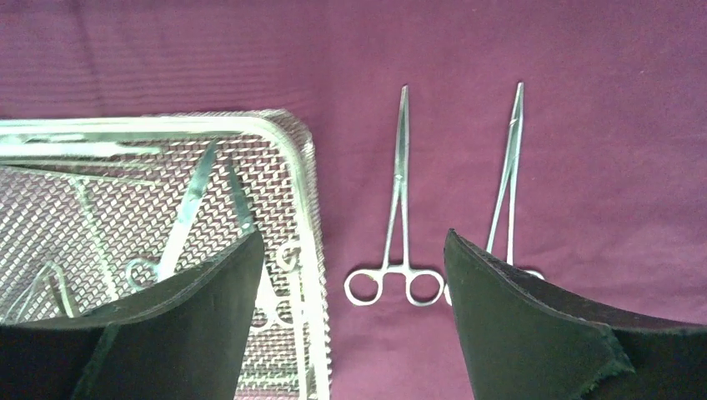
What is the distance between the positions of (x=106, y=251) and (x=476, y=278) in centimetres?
26.8

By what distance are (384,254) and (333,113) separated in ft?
0.344

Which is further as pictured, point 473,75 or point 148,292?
point 473,75

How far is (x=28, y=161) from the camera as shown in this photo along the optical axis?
23.8 cm

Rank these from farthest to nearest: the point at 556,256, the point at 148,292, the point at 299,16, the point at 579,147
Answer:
the point at 556,256, the point at 579,147, the point at 299,16, the point at 148,292

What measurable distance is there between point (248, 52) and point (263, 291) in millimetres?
165

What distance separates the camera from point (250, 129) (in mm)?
162

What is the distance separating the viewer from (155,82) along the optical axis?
22.1cm

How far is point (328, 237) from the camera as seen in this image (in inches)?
10.04

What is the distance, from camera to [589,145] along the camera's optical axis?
227 millimetres

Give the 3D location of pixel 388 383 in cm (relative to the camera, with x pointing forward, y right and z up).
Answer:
(30.2, 2.7, -15.5)

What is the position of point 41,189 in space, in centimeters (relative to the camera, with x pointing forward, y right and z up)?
(24.6, -21.8, 0.7)

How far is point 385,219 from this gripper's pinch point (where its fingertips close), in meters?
0.102

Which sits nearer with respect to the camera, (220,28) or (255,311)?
(220,28)

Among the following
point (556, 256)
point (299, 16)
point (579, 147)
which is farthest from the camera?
point (556, 256)

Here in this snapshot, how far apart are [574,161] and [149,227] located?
0.292m

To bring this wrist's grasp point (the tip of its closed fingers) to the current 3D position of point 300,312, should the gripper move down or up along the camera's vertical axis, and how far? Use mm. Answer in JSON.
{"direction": "down", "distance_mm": 69}

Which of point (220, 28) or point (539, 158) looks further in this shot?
point (539, 158)

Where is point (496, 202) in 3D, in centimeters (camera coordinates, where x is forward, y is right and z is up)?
(24.2, 9.5, -0.2)

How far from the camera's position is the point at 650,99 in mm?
216

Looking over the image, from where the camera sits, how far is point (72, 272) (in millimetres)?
268

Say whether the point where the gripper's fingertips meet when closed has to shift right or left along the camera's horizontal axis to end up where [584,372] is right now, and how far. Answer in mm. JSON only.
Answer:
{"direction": "right", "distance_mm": 39}

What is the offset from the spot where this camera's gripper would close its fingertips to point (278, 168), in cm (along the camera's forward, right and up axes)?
(8.8, -5.0, 3.8)

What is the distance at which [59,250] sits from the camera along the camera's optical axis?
0.262m

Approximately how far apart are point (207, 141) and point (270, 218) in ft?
0.214

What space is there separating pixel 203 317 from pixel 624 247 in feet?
0.917

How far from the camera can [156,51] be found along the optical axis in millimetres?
215
